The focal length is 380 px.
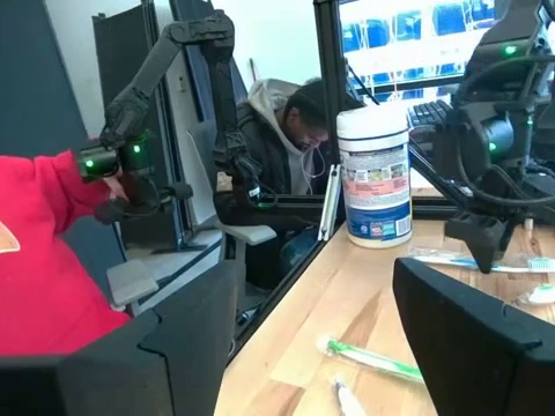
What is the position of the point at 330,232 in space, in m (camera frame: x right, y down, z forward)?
(0.094, 0.044, 0.669)

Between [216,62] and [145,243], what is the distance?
97.24 inches

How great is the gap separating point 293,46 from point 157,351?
3.563 meters

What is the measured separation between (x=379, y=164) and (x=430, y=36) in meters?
3.128

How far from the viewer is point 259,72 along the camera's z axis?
3505 mm

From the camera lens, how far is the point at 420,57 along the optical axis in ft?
10.454

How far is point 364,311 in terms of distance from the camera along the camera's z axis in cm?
45.2

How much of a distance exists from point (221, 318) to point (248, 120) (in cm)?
110.0

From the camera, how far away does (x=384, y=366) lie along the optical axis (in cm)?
35.8

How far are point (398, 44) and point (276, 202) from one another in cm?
296.2

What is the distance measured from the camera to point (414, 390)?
1.093ft

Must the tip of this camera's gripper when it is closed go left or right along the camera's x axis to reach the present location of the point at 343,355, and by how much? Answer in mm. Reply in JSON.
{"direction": "right", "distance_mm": 56}

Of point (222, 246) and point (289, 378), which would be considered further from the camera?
point (222, 246)

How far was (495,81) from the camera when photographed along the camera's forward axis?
39.4 cm

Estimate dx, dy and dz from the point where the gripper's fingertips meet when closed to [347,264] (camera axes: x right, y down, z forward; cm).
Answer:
(9.3, 6.6, 45.7)

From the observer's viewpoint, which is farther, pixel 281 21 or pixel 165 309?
pixel 281 21

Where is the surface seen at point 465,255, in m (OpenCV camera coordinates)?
(0.271, 0.069, 0.532)

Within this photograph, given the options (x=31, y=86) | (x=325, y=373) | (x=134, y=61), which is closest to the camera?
(x=325, y=373)

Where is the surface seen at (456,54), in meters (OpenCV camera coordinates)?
(1.503, -1.290, 3.093)

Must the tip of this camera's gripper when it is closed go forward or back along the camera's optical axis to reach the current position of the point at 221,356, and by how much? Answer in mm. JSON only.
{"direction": "back", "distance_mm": 21}

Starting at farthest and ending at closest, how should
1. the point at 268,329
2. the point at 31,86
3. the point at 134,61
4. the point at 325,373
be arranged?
the point at 134,61 → the point at 31,86 → the point at 268,329 → the point at 325,373

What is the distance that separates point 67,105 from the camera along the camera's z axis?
1.941 metres

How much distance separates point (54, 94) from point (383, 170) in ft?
6.243

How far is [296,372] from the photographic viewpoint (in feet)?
1.242

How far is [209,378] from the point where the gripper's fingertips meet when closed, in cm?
4.4

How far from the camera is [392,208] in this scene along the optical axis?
570 millimetres

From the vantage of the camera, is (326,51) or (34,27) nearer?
(326,51)
